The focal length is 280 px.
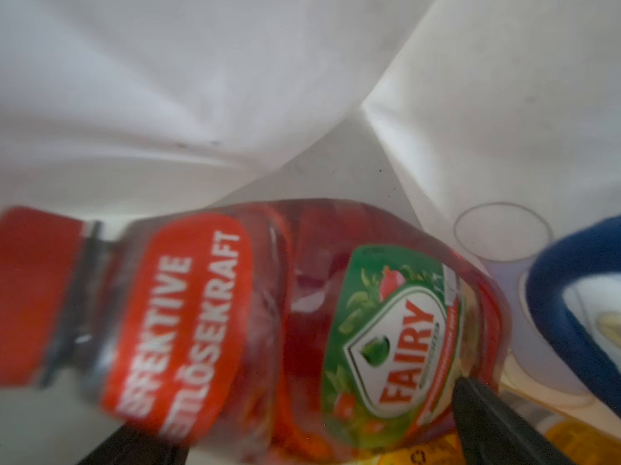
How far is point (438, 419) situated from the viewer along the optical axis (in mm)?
90

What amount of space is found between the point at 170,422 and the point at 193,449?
0.14m

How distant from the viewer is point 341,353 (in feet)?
0.24

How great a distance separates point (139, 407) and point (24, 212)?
4.5 centimetres

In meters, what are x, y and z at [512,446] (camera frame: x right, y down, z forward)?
(0.050, 0.049, 0.065)

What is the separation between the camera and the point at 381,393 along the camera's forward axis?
0.08 m

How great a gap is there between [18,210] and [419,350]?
103 millimetres

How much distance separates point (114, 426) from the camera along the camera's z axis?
0.512ft

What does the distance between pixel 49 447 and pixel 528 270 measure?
254mm

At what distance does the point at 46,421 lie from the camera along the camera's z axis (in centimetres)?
15.2

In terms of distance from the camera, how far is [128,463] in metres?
0.07

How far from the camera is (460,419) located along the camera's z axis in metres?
0.09

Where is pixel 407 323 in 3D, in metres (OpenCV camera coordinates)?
(0.028, 0.025, 0.079)

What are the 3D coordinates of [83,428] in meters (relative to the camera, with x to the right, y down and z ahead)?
(-0.122, 0.098, 0.155)

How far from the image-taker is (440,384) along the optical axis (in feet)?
0.28

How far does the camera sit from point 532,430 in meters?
0.07

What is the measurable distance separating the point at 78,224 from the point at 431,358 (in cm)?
9.7
